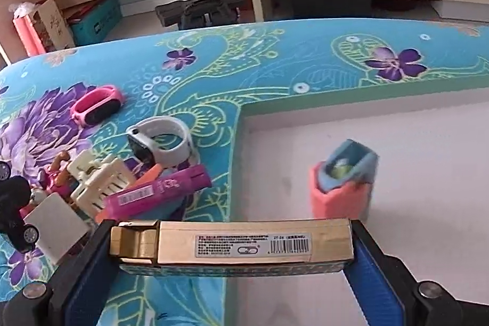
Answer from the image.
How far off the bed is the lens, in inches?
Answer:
7.6 in
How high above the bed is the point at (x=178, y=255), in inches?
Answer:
4.1 in
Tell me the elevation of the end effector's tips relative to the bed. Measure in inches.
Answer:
3.0 in
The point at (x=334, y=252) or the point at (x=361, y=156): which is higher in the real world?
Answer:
The point at (x=334, y=252)
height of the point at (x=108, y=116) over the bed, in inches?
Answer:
0.0 in
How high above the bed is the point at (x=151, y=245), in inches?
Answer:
4.2 in
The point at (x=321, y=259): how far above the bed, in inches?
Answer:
3.8 in
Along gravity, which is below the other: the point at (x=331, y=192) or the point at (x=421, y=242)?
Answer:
The point at (x=421, y=242)
